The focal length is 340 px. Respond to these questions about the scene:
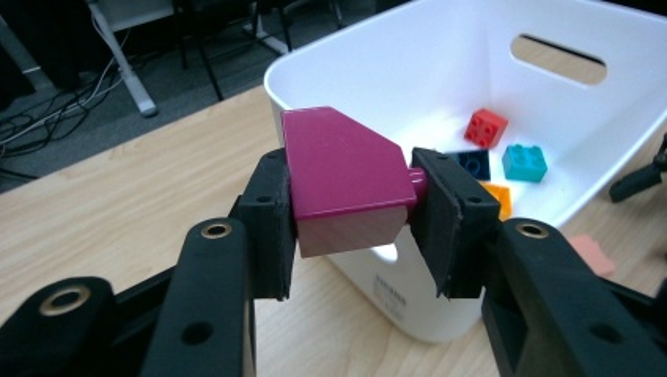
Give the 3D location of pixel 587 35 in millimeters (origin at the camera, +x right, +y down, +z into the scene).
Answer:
(205, -124, 273)

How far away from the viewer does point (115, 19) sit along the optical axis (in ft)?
5.258

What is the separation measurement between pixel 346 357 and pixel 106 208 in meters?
0.273

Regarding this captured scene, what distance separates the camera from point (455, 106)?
0.381 m

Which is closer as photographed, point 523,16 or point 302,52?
point 302,52

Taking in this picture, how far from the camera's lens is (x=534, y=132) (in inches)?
13.54

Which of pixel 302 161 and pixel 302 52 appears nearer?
pixel 302 161

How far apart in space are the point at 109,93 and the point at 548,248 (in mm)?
2130

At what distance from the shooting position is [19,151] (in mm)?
1464

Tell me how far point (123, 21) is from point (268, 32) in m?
0.781

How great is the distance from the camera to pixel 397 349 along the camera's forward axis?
239 millimetres

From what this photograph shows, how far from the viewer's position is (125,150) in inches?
15.53

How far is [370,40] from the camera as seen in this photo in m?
0.263

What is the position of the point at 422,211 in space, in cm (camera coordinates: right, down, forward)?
(2.6, 0.7, 10.1)

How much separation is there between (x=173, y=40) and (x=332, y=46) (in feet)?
7.152

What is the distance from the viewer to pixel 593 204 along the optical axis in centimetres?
31.8

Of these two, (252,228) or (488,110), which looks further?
(488,110)

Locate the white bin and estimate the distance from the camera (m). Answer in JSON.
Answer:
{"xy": [439, 71], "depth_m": 0.344}
